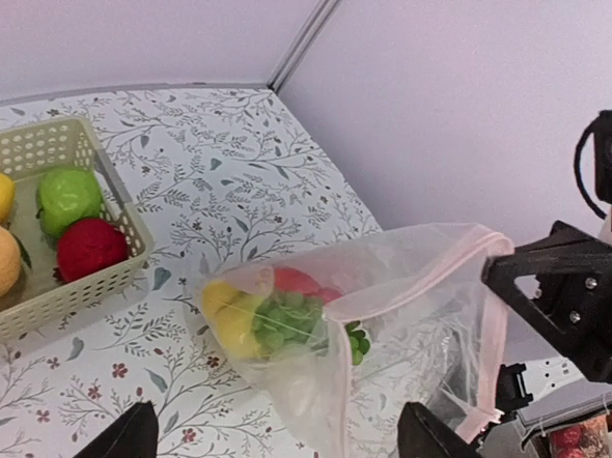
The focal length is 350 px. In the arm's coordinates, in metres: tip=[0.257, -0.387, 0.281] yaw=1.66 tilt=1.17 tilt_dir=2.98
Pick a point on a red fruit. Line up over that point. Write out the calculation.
Red fruit: at (91, 246)
Spot straight below the gripper: (135, 449)
Error right in the picture ≈ -0.084 m
Error up in the picture ≈ 0.164 m
Picture right, in the arm's axes = (cos(yaw), sin(yaw)) = (cos(1.66), sin(1.66)) = (-0.089, 0.996)
Picture up, in the arm's axes = (-sin(yaw), cos(yaw)) = (-0.996, -0.089)
Move = error right × picture right + error up × picture up = -0.084 × (-0.089, 0.996) + 0.164 × (-0.996, -0.089) = (-0.156, -0.098) m
New position = tip + move = (0.257, -0.387) + (-0.156, -0.098) = (0.101, -0.485) m
Length of the move = √((-0.156)² + (-0.098)²) = 0.184 m
Lined up already (within 0.02 m)? 0.184 ≥ 0.02, so no
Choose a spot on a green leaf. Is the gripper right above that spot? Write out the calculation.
Green leaf: at (157, 378)
Spot straight below the gripper: (135, 449)
Error right in the picture ≈ 0.013 m
Error up in the picture ≈ 0.077 m
Picture right, in the arm's axes = (cos(yaw), sin(yaw)) = (cos(1.66), sin(1.66)) = (-0.089, 0.996)
Picture up, in the arm's axes = (-sin(yaw), cos(yaw)) = (-0.996, -0.089)
Move = error right × picture right + error up × picture up = 0.013 × (-0.089, 0.996) + 0.077 × (-0.996, -0.089) = (-0.078, 0.006) m
New position = tip + move = (0.257, -0.387) + (-0.078, 0.006) = (0.179, -0.381) m
Length of the move = √((-0.078)² + 0.006²) = 0.078 m
Lined up (within 0.02 m)? 0.078 ≥ 0.02, so no
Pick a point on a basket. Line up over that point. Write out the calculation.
Basket: at (21, 152)
Spot straight below the gripper: (135, 449)
Error right in the picture ≈ -0.215 m
Error up in the picture ≈ 0.270 m
Picture right, in the arm's axes = (cos(yaw), sin(yaw)) = (cos(1.66), sin(1.66)) = (-0.089, 0.996)
Picture up, in the arm's axes = (-sin(yaw), cos(yaw)) = (-0.996, -0.089)
Move = error right × picture right + error up × picture up = -0.215 × (-0.089, 0.996) + 0.270 × (-0.996, -0.089) = (-0.250, -0.238) m
New position = tip + move = (0.257, -0.387) + (-0.250, -0.238) = (0.007, -0.625) m
Length of the move = √((-0.250)² + (-0.238)²) = 0.345 m
Lined up already (within 0.02 m)? 0.345 ≥ 0.02, so no
